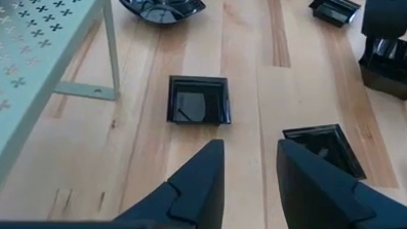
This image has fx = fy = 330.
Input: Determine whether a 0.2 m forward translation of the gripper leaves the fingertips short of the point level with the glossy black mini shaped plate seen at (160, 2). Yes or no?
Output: Yes
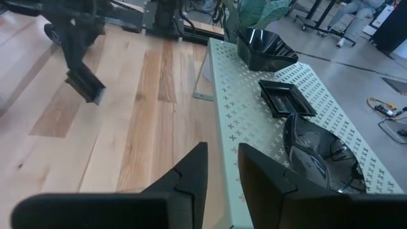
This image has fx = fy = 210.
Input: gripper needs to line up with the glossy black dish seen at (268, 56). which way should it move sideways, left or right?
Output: right
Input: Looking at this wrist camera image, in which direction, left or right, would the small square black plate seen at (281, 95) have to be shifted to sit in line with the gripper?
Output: left
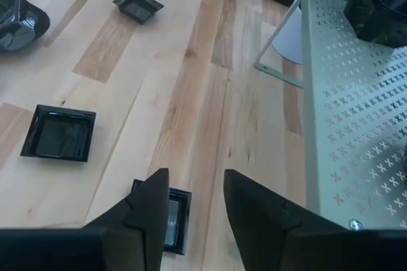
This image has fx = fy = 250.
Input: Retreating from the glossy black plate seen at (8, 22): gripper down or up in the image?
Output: down
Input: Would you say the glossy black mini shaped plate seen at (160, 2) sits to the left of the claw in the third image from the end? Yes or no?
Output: Yes
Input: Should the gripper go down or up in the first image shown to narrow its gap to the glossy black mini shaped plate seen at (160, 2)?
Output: up
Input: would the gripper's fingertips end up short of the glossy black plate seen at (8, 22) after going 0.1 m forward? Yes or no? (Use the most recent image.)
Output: Yes
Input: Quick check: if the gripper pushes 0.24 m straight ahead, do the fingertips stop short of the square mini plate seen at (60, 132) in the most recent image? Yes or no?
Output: No
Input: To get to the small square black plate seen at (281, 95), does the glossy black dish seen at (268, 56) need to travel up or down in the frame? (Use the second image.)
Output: down
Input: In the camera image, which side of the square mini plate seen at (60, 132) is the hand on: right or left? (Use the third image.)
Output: right
